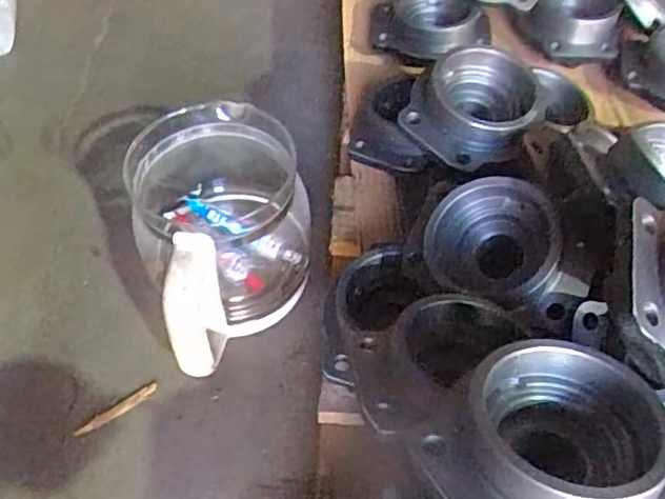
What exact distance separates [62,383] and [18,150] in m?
0.353

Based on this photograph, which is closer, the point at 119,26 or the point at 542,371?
the point at 542,371

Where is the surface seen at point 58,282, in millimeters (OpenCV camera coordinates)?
(-287, 35, 689)

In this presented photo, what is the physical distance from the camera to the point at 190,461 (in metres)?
0.571

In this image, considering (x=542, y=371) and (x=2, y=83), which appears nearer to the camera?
(x=542, y=371)

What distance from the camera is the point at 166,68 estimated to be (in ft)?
3.046

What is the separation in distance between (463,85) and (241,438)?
358 millimetres

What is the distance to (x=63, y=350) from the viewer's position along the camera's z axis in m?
0.640

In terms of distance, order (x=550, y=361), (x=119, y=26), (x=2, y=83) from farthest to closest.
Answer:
(x=119, y=26)
(x=2, y=83)
(x=550, y=361)

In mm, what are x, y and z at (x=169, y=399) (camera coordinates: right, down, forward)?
(-150, 139, 610)

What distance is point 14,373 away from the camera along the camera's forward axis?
62.9 cm

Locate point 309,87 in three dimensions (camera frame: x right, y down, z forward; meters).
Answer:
(-0.028, -0.203, 0.828)

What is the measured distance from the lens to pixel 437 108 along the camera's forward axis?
504 millimetres

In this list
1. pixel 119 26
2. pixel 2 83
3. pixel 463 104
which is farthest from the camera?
pixel 119 26

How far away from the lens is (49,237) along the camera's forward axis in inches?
28.91

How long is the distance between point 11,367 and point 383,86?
1.454 ft

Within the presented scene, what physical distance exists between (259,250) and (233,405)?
14.6 centimetres

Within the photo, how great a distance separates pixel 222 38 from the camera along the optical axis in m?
1.007

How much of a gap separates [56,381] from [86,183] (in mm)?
266

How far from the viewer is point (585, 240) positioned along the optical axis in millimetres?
396

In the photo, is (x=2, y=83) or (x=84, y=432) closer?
(x=84, y=432)

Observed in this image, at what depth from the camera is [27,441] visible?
1.924 feet

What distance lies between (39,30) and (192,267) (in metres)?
0.689
